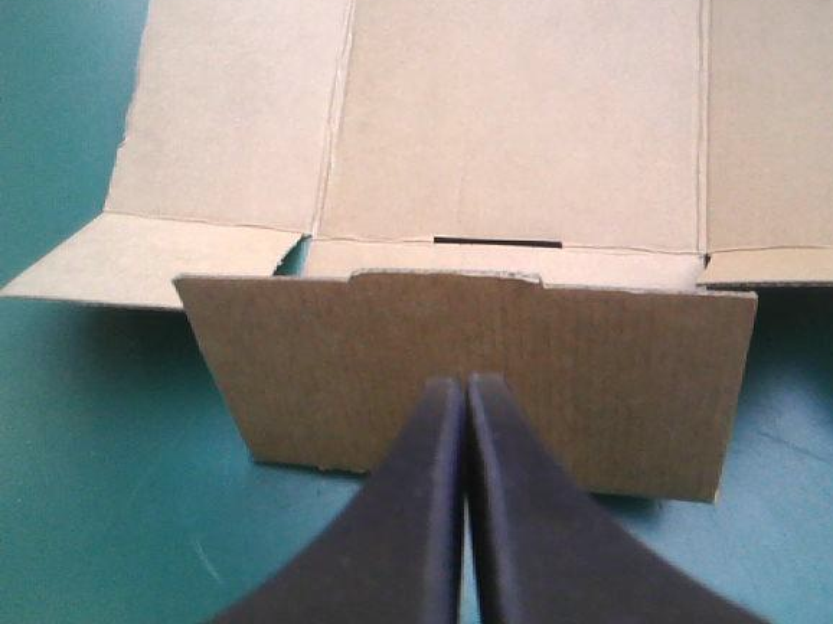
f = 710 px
[request] fingertips to the box @ (471, 221) under 12cm? Return JSON.
[reply] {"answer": false}
